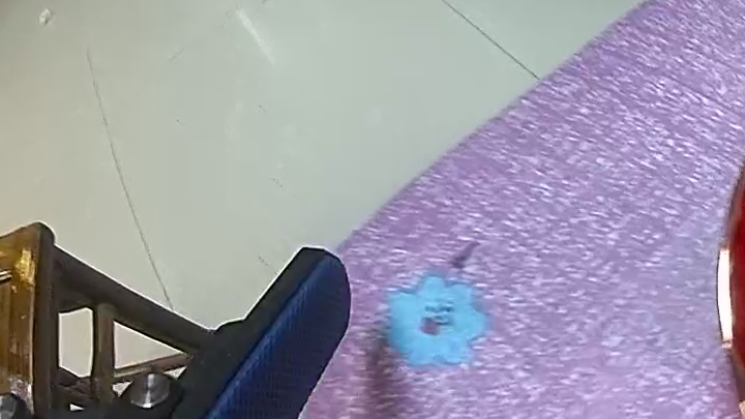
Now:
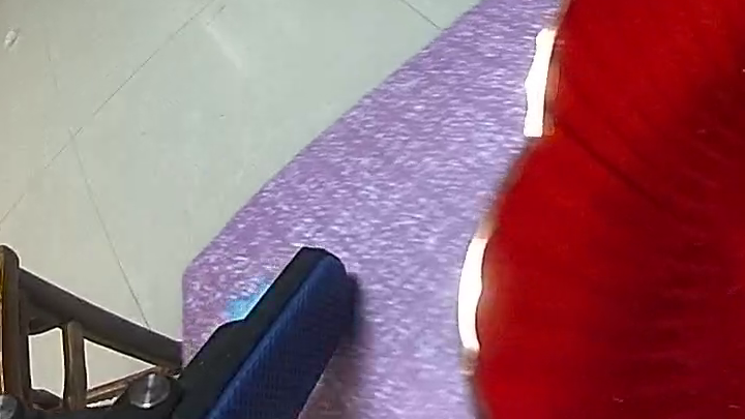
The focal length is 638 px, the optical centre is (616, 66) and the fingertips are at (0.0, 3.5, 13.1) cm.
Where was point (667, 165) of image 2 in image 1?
out of view
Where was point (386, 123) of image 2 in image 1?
[551, 124]
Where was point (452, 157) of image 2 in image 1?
[626, 159]
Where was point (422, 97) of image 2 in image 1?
[587, 101]
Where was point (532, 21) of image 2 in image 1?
[689, 35]
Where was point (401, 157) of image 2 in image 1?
[573, 157]
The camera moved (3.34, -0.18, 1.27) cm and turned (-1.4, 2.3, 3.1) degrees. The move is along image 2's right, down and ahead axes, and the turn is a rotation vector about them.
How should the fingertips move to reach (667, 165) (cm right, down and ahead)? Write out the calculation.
In image 1: out of view, so can't triangulate
Estimated depth ≈ 11.1 cm
Right of the camera = (x - centre x) * depth / focal length = (667 - 616) * 11.1 / 638 = 0.9 cm
Down from the camera = (y - centre y) * depth / focal length = (165 - 66) * 11.1 / 638 = 1.7 cm
From the fingertips = (right, down, depth) - fingertips = (0.9, 1.7, 11.1) - (0.0, 3.5, 13.1) = (0.9, -1.8, -2.0) cm
Between the fingers? no
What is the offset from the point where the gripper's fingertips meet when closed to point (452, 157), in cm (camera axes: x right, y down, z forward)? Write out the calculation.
In image 1: (626, 159)
Lens distortion: small
Without the rotation = (626, 159) rotated by (1.4, -2.3, -3.1) degrees = (605, 143)
Parallax in x = 605 - 452 = 153 px
Pixels from centre = 605 - 616 = -11 px
Depth = (focal length * move right - pixels from centre * move ahead) / parallax = (638 * 3.34 - (-11) * 1.27) / 153 = (2130.92 - (-13.97)) / 153 = 2144.89 / 153 = 14.0 cm
Right of the camera = (x - centre x) * depth / focal length = (452 - 616) * 14.0 / 638 = -3.6 cm
Down from the camera = (y - centre y) * depth / focal length = (157 - 66) * 14.0 / 638 = 2.0 cm
From the fingertips = (right, down, depth) - fingertips = (-3.6, 2.0, 14.0) - (0.0, 3.5, 13.1) = (-3.6, -1.5, 0.9) cm
Between the fingers? maybe
